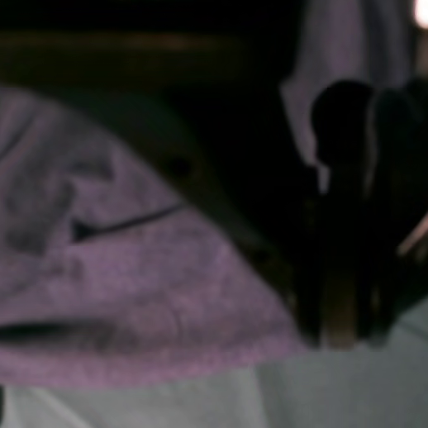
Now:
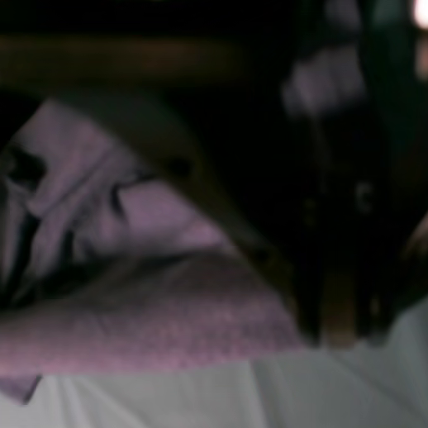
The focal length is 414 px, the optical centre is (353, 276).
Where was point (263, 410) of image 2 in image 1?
[259, 398]
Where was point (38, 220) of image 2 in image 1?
out of view
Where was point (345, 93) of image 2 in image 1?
out of view
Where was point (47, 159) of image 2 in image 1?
out of view
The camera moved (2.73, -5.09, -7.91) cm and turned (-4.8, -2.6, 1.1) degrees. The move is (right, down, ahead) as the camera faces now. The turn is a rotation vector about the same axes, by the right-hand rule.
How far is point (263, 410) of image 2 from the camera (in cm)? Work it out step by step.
Same point in image 1: (259, 398)
Lens distortion: too large to triangulate
Estimated depth ≈ 30.7 cm
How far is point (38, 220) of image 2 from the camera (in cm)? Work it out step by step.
Same point in image 1: out of view, so can't triangulate
Estimated depth ≈ 44.8 cm
